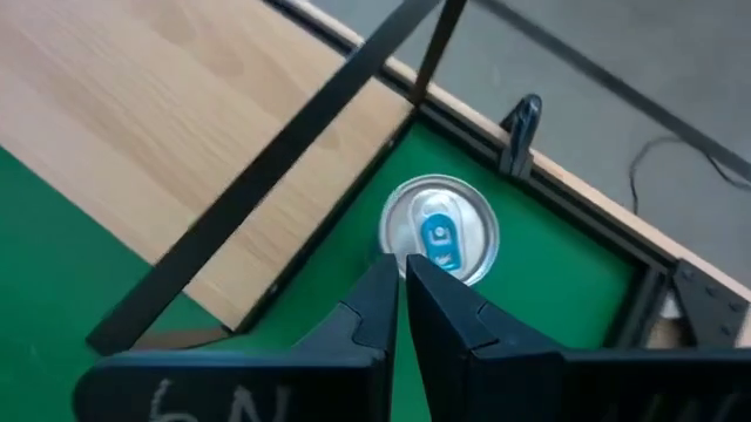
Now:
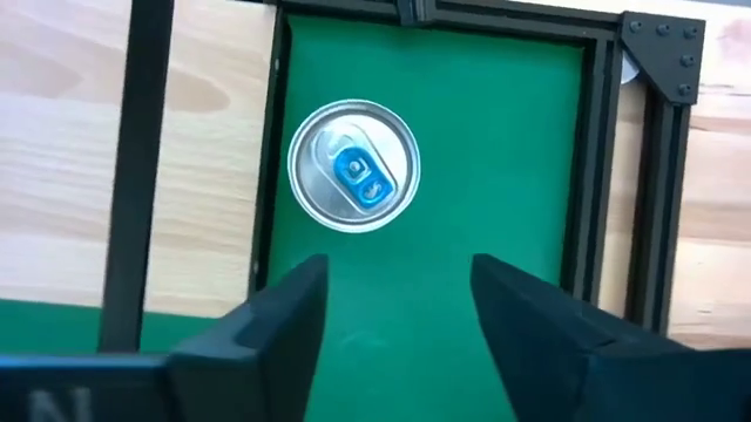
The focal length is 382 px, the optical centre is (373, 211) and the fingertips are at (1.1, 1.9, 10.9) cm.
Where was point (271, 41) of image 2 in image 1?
[395, 126]
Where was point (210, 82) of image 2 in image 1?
[335, 126]
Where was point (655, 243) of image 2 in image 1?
out of view
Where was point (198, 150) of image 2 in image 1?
[303, 174]
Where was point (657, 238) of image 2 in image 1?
out of view
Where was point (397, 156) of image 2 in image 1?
[476, 243]
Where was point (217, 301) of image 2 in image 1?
[225, 299]
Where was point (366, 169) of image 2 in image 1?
[447, 239]
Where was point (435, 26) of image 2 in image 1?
[522, 186]
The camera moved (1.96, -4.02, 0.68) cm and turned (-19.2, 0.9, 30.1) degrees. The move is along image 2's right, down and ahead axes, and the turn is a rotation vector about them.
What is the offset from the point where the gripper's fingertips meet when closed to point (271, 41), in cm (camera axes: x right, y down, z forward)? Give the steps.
Same point in image 1: (395, 126)
Lens distortion: small
Without the rotation = (395, 126) rotated by (19.2, -0.9, -30.1) degrees = (303, -17)
Parallax in y = -17 - 41 = -58 px
Pixels from centre = -17 - 211 = -228 px
Depth = (focal length × move down - pixels from centre × move ahead) / parallax = (382 × (-4.02) - (-228) × 0.68) / (-58) = (-1535.64 - (-155.04)) / (-58) = -1380.6 / (-58) = 23.8 cm
Right of the camera = (x - centre x) × depth / focal length = (271 - 373) × 23.8 / 382 = -6.4 cm
Down from the camera = (y - centre y) × depth / focal length = (41 - 211) × 23.8 / 382 = -10.6 cm
From the fingertips = (right, down, depth) - fingertips = (-6.4, -10.6, 23.8) - (1.1, 1.9, 10.9) = (-7.5, -12.5, 12.9) cm
Would the fingertips close on that exact spot? no
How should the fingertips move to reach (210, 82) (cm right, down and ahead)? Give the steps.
Same point in image 1: (335, 126)
Lens distortion: small
Without the rotation = (335, 126) rotated by (19.2, -0.9, -30.1) degrees = (245, 20)
Parallax in y = 20 - 82 = -62 px
Pixels from centre = 20 - 211 = -191 px
Depth = (focal length × move down - pixels from centre × move ahead) / parallax = (382 × (-4.02) - (-191) × 0.68) / (-62) = (-1535.64 - (-129.88)) / (-62) = -1405.76 / (-62) = 22.7 cm
Right of the camera = (x - centre x) × depth / focal length = (210 - 373) × 22.7 / 382 = -9.7 cm
Down from the camera = (y - centre y) × depth / focal length = (82 - 211) × 22.7 / 382 = -7.7 cm
From the fingertips = (right, down, depth) - fingertips = (-9.7, -7.7, 22.7) - (1.1, 1.9, 10.9) = (-10.8, -9.6, 11.8) cm
Would the fingertips close on that exact spot? no
